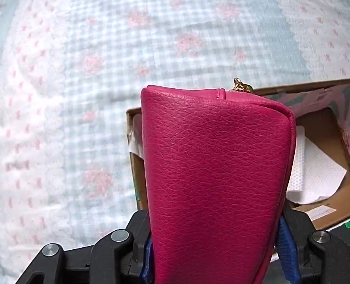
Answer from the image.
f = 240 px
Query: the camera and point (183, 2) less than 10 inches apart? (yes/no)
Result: No.
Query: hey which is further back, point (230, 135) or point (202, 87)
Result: Point (202, 87).
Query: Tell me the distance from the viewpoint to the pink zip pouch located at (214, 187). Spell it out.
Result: Three inches.
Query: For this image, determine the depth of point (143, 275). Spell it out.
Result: Three inches.
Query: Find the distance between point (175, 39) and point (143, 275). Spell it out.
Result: Fifteen inches.
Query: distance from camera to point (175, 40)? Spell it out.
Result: Fifteen inches.
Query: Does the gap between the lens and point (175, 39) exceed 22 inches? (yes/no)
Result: No.
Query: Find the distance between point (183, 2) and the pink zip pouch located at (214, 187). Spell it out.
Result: Seventeen inches.
